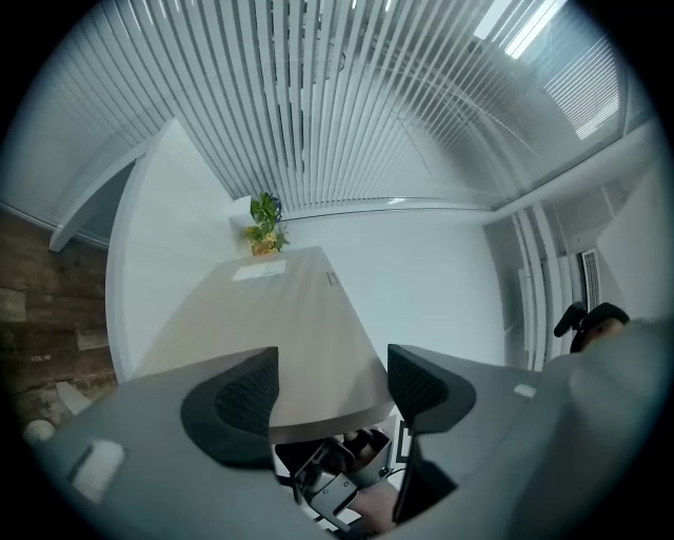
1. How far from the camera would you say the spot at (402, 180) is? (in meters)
0.582m
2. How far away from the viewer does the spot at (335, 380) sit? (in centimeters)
8.2cm
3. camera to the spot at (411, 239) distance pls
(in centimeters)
105.9cm
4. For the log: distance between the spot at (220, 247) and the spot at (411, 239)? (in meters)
1.089m
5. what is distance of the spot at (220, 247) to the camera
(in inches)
12.7in
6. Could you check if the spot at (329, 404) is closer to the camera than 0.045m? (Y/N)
N
